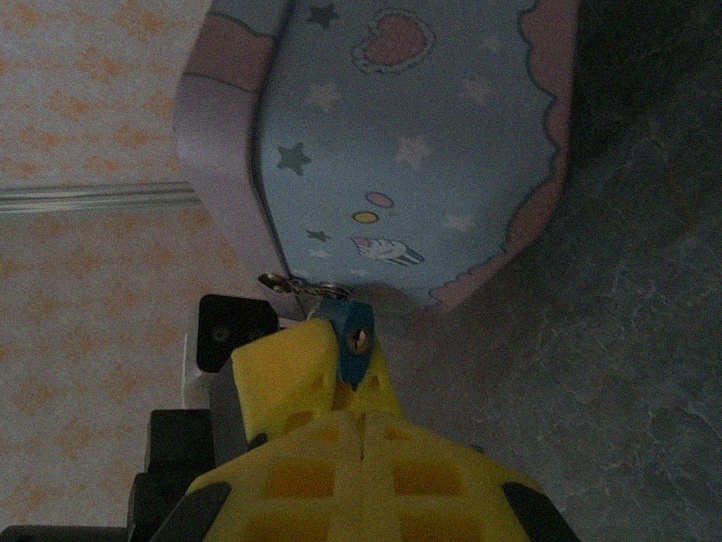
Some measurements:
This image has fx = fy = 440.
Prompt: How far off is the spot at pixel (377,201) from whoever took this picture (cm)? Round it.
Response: about 9 cm

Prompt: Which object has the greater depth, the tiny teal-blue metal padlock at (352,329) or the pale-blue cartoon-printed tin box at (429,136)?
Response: the tiny teal-blue metal padlock

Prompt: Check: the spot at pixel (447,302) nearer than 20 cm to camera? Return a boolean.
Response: true

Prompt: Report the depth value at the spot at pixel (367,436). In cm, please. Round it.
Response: about 8 cm

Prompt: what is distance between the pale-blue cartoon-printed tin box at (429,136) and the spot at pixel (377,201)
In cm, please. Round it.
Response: about 2 cm

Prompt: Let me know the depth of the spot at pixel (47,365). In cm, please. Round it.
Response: about 69 cm

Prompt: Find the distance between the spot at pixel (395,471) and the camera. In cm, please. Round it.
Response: about 7 cm

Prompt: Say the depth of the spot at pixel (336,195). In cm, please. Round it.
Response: about 9 cm

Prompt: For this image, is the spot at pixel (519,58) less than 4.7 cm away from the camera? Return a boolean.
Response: false

